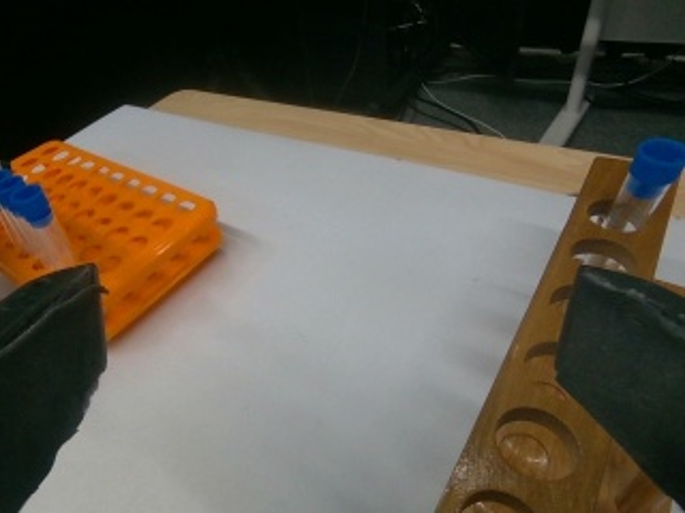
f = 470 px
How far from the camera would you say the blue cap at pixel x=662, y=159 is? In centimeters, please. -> about 17.0 cm
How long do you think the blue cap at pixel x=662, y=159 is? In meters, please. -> about 0.023 m
